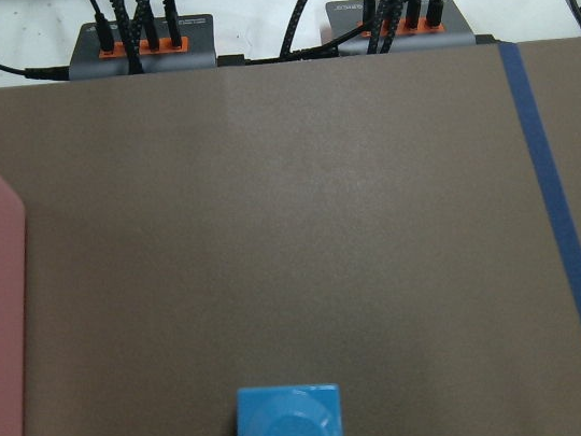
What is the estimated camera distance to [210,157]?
21.9cm

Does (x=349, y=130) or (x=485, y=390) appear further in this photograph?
(x=349, y=130)

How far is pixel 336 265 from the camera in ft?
0.673

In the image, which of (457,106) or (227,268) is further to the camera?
(457,106)

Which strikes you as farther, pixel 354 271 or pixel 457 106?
pixel 457 106

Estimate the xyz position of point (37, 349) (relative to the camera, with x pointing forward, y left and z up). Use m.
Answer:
(0.188, 0.096, -0.050)

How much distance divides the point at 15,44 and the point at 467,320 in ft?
1.182

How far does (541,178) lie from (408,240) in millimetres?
69

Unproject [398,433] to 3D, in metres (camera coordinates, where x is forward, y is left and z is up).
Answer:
(0.185, -0.040, -0.079)

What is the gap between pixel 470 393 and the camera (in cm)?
19.1

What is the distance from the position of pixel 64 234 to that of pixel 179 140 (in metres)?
0.063

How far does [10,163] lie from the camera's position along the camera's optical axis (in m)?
0.214

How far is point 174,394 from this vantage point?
0.609 feet

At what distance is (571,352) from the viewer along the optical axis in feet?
0.649

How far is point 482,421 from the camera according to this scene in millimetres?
188

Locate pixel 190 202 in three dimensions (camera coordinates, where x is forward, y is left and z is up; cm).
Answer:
(21.1, 4.2, 0.6)

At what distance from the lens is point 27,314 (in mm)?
192

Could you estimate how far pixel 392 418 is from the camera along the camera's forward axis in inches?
7.34

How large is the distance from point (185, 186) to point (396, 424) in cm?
12.6

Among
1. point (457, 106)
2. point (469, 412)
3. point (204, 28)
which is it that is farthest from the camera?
point (204, 28)

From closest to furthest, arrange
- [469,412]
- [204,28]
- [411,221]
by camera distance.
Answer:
1. [469,412]
2. [411,221]
3. [204,28]

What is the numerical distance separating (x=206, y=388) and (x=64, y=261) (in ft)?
0.253

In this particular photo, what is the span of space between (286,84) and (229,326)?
11.4 centimetres
